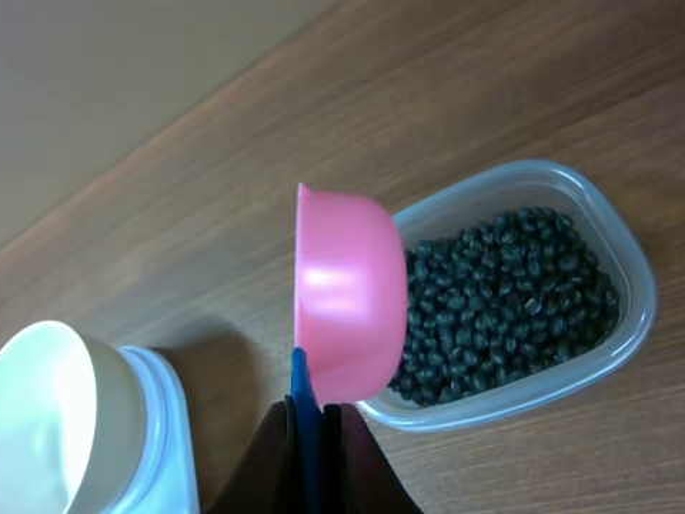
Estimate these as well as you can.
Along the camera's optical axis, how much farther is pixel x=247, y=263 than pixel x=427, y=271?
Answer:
0.140 metres.
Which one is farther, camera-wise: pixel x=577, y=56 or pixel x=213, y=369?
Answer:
Pixel x=213, y=369.
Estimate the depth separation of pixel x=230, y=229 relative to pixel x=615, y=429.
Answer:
0.178 metres.
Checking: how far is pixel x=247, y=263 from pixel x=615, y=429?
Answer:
0.295 metres.
